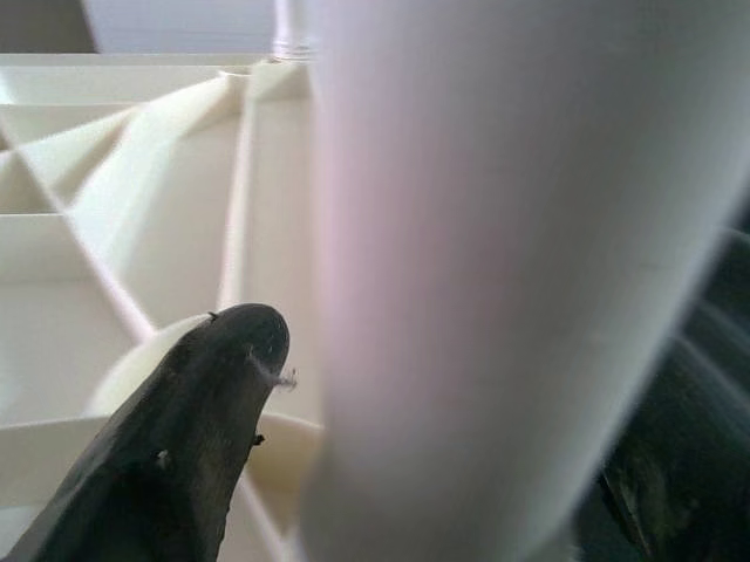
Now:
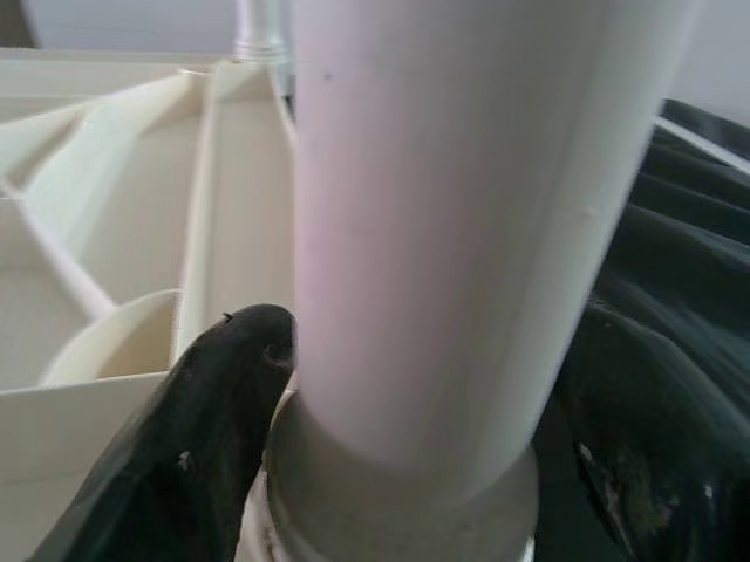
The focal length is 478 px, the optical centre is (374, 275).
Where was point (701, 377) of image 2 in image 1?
on the gripper
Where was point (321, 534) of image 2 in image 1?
out of view
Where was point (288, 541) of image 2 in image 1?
out of view
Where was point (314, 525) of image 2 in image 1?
out of view
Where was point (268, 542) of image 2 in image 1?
out of view
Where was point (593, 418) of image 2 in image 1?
on the gripper
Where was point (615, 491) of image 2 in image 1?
on the gripper
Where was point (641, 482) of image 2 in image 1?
on the gripper
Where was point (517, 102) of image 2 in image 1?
out of view
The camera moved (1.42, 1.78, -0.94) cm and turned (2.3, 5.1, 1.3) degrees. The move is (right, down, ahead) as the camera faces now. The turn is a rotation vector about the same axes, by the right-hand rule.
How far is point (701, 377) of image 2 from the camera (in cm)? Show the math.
Same point in image 1: it moves with the camera, so can't triangulate
Depth by eye ≈ 6.4 cm
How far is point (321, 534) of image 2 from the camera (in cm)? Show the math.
Same point in image 1: out of view, so can't triangulate
Depth by eye ≈ 6.7 cm
